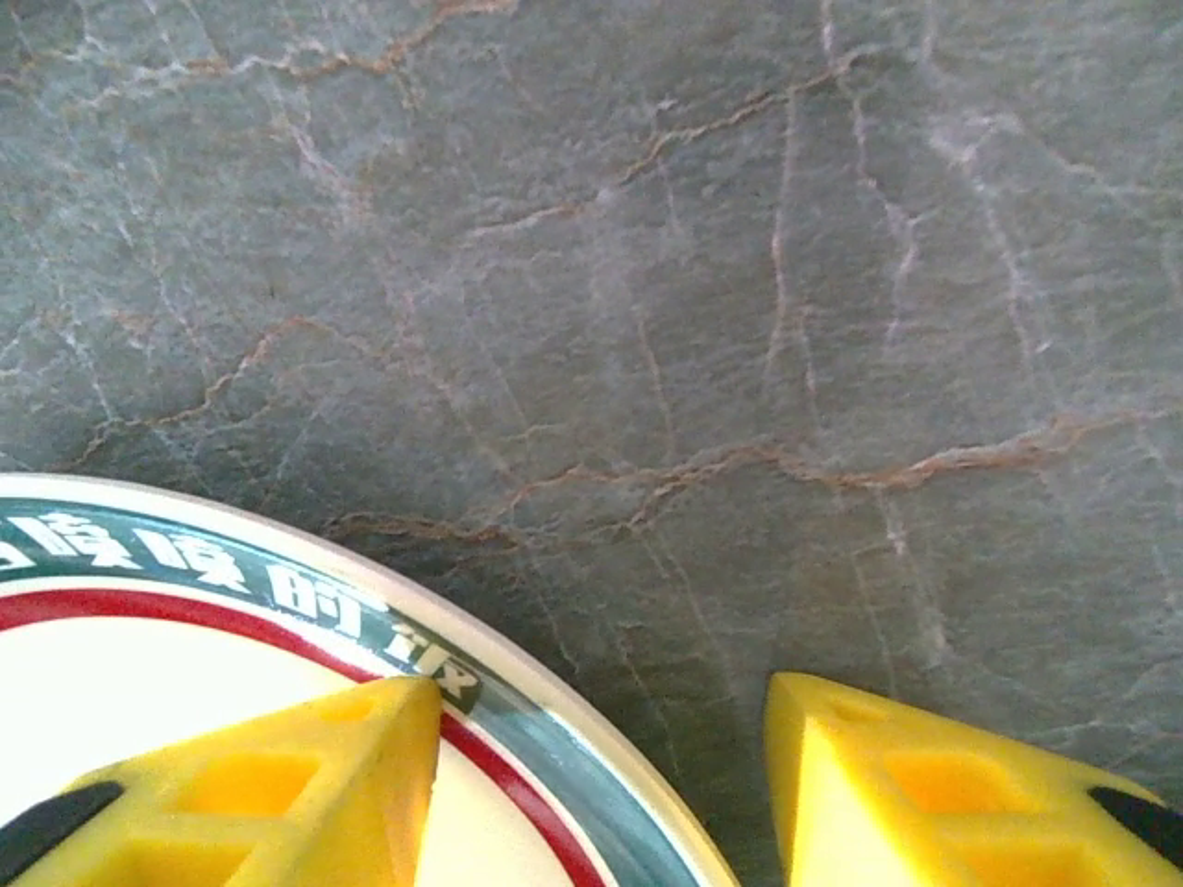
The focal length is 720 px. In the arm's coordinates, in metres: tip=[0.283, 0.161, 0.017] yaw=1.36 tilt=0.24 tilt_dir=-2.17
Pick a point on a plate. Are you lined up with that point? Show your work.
Plate: at (278, 601)
Where the gripper would land: (601, 709)
Offset right in the picture ~ -0.038 m
Offset up in the picture ~ 0.018 m
Picture right, in the arm's axes = (cos(yaw), sin(yaw)) = (cos(1.36), sin(1.36)) = (0.209, 0.978)
Picture up, in the arm's axes = (-sin(yaw), cos(yaw)) = (-0.978, 0.209)
Move = offset right * picture right + offset up * picture up = -0.038 * (0.209, 0.978) + 0.018 * (-0.978, 0.209) = (-0.026, -0.033) m
New position = tip + move = (0.283, 0.161) + (-0.026, -0.033) = (0.257, 0.128) m
Length of the move = sqrt((-0.026)**2 + (-0.033)**2) = 0.042 m
Lined up (within 0.02 m)? 0.042 >= 0.02, so no
